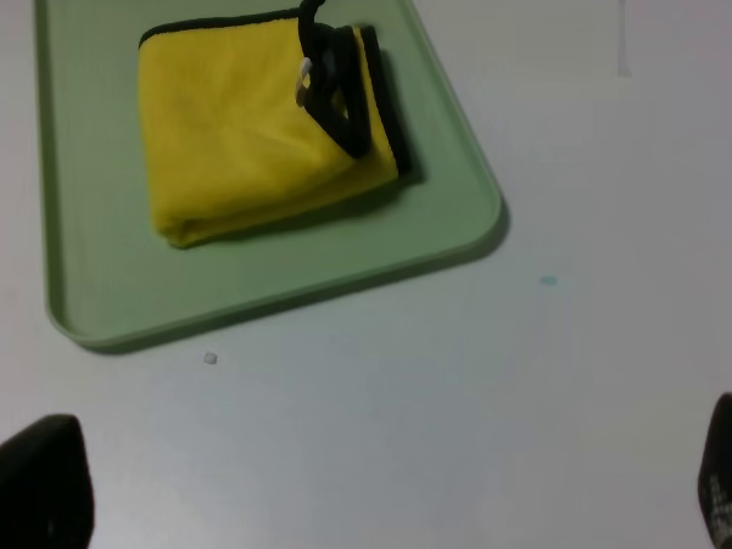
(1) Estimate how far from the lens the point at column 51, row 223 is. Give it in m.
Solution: Roughly 0.446 m
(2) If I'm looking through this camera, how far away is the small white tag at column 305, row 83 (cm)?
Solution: Roughly 41.3 cm
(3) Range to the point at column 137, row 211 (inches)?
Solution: Roughly 17.7 in
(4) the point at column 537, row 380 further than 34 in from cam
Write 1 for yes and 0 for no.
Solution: 0
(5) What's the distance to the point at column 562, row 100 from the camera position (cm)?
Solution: Roughly 48.0 cm
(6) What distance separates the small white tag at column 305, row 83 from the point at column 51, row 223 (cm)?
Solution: Roughly 17.5 cm
